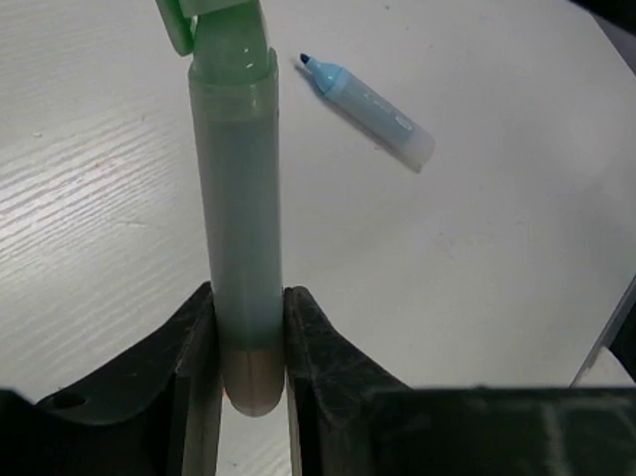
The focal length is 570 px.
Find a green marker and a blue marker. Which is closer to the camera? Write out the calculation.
Green marker: at (237, 167), depth ≈ 9.6 cm
Blue marker: at (368, 116), depth ≈ 35.2 cm
Depths: 9.6 < 35.2
Closer to the camera: green marker
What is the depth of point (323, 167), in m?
0.327
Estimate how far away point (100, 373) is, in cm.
8.2
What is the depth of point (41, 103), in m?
0.258
